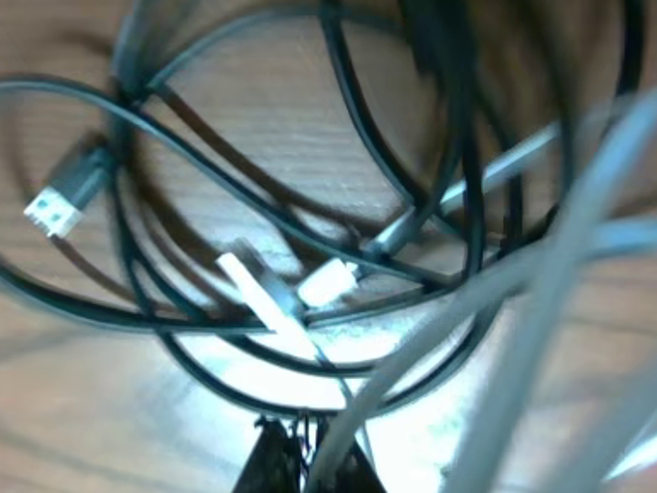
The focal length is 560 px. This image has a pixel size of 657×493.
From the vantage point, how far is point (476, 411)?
0.182 m

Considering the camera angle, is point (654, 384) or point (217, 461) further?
point (217, 461)

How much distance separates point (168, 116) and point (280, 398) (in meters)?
0.103

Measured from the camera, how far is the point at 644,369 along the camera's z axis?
6.85 inches

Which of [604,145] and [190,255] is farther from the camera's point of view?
[190,255]

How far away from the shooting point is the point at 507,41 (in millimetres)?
155

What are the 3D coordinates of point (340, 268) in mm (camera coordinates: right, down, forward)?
(3, 7, 178)

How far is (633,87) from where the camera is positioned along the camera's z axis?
154mm

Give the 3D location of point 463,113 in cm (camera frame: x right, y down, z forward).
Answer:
(3.8, -3.7, 16.0)

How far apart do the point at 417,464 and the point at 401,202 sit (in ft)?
0.308

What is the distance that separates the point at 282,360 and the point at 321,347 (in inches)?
0.59

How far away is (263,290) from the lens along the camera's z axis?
185mm

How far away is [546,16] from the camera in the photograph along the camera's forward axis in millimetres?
152

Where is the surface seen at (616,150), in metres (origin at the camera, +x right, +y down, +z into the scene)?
(0.079, -0.026, 0.158)

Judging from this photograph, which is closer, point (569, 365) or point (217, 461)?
point (569, 365)

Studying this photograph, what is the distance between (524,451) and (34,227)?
0.186 metres

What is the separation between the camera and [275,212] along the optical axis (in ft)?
0.573

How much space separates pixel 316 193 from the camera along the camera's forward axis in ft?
0.567

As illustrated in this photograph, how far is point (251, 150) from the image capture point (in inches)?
6.77

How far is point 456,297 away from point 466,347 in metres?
0.017

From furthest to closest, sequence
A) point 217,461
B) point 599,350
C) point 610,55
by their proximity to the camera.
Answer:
1. point 217,461
2. point 599,350
3. point 610,55

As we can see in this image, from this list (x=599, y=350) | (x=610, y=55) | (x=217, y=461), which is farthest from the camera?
(x=217, y=461)

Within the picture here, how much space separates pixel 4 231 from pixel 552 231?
184 mm
